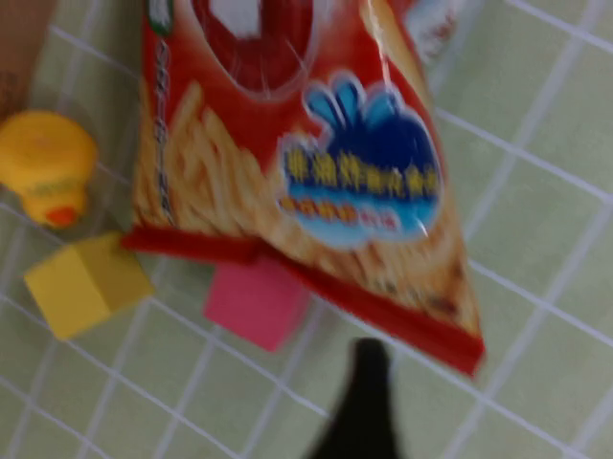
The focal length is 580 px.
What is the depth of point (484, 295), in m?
0.24
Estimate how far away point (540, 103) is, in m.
0.22
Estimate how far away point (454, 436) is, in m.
0.25
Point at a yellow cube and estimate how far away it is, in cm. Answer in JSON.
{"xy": [85, 284], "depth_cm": 25.5}
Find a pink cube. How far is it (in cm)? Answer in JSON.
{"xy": [253, 301], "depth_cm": 23.3}
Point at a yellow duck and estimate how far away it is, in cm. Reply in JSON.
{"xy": [43, 163], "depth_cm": 25.5}
